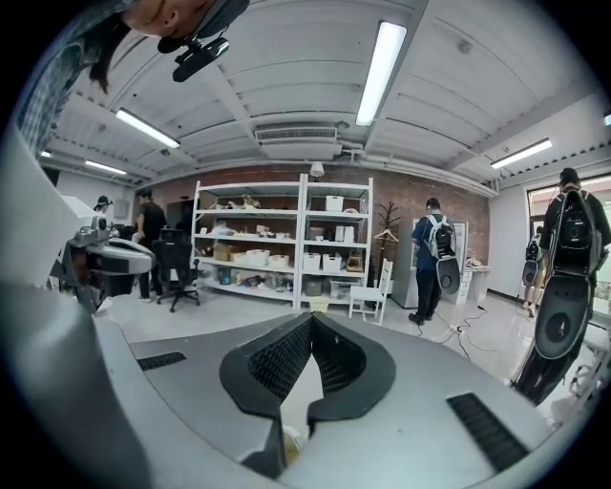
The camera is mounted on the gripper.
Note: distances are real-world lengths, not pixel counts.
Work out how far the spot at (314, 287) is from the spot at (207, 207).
about 275.1 cm
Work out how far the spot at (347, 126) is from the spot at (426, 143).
about 162.8 cm
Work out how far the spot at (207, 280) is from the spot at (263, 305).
about 113.3 cm
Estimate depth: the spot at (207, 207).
about 265.3 cm
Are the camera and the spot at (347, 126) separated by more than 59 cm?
yes
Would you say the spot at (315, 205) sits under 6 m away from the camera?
yes
